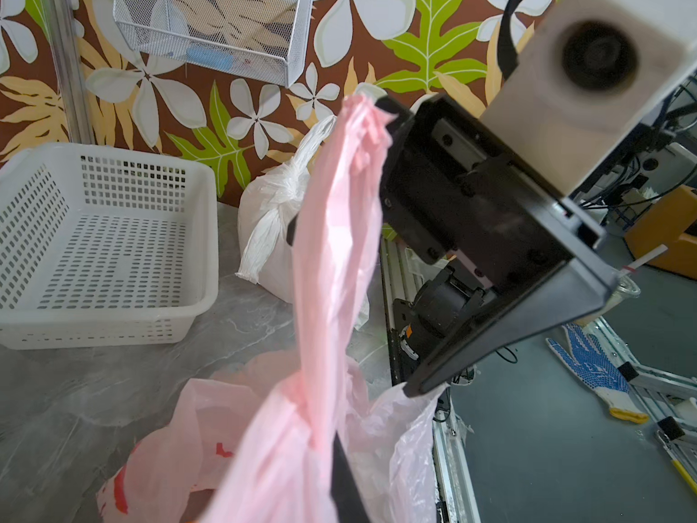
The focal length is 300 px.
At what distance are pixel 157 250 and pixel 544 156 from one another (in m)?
0.537

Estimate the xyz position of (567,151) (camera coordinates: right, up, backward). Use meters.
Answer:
(0.085, 0.041, -0.132)

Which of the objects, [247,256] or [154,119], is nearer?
[247,256]

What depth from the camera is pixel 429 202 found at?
17.7 cm

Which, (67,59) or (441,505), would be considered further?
(67,59)

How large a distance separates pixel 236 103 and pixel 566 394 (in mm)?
812

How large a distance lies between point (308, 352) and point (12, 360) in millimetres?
450

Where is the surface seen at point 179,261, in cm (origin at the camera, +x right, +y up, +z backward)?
(-28.9, -0.1, -48.8)

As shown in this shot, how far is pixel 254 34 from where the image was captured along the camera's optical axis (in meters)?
0.536

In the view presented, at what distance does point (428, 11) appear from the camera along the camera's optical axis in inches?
20.26

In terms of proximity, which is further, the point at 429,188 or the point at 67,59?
the point at 67,59

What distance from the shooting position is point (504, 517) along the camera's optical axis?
395 millimetres

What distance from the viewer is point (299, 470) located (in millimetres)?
60

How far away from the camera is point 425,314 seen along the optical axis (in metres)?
0.463

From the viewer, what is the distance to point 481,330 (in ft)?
0.412

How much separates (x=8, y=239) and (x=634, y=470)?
3.075ft

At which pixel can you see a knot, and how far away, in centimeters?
(286, 184), 48.4 centimeters

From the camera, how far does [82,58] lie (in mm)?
558
